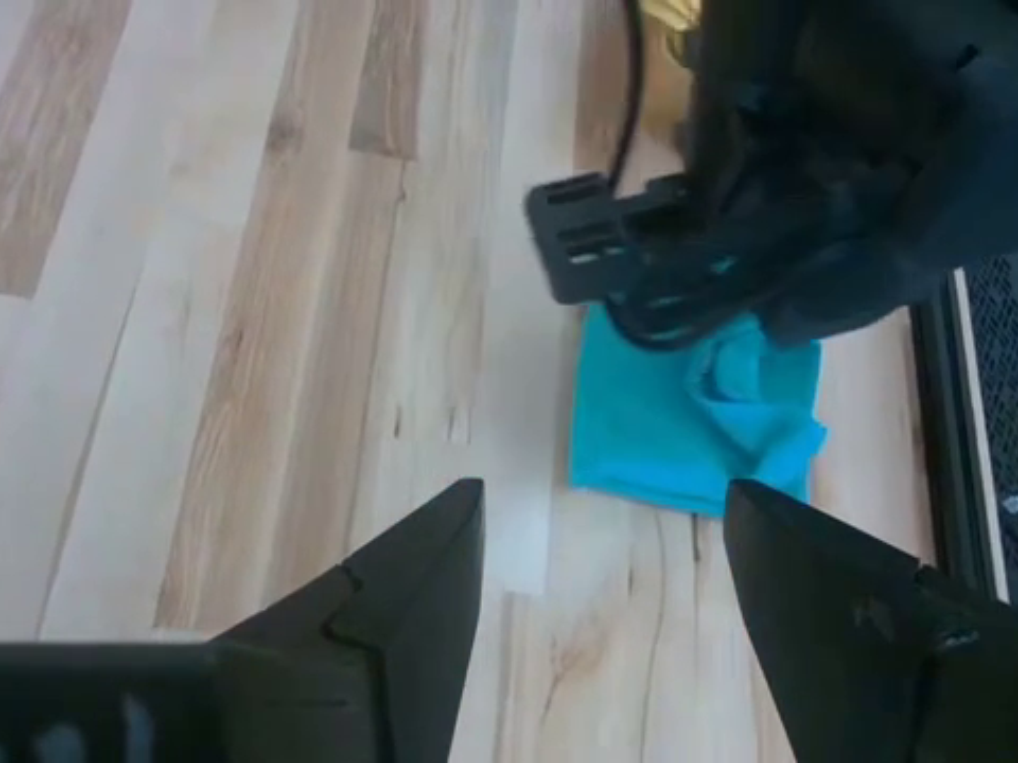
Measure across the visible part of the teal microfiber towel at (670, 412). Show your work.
Actual size ≈ 12.7 cm
Edge pixels: (575, 406), (816, 423)
Size in the image = √((816 - 575)² + (423 - 406)²) = 242 px
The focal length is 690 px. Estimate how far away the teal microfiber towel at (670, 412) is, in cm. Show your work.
Distance = focal length · actual size / size in the image = 690 · 12.7 / 242 = 36.2 cm
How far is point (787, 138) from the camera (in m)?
0.22
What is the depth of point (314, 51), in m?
0.40
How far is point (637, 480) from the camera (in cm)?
35.2
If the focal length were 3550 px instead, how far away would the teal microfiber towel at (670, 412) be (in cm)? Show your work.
Distance = focal length · actual size / size in the image = 3550 · 12.7 / 242 = 186.3 cm
